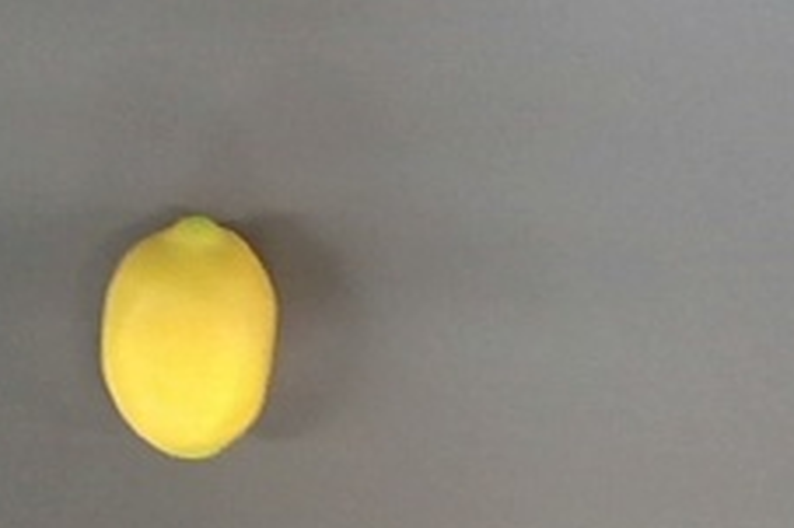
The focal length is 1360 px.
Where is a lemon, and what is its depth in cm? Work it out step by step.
Position in the image: (190, 319)
Edges: (188, 218), (188, 456)
Size in the image = 456 - 218 = 238 px
Real size ≈ 8.7 cm
Depth = focal length * real size / size in the image = 1360 * 8.7 / 238 = 49.7 cm
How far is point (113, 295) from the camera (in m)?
0.486
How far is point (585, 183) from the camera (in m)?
0.510
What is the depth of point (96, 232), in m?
0.520
